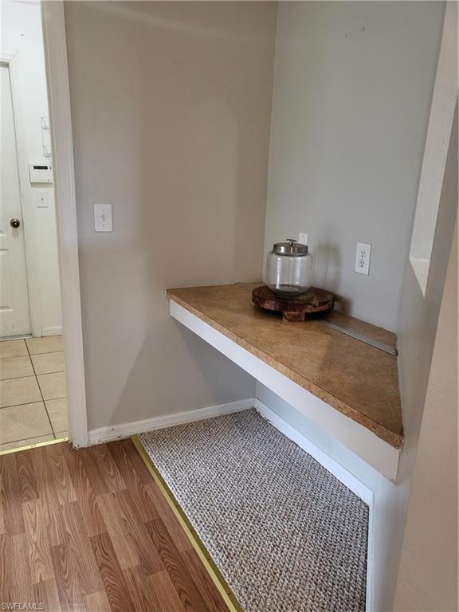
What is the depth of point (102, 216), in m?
2.03
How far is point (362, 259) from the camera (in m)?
1.81
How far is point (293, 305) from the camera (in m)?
1.94
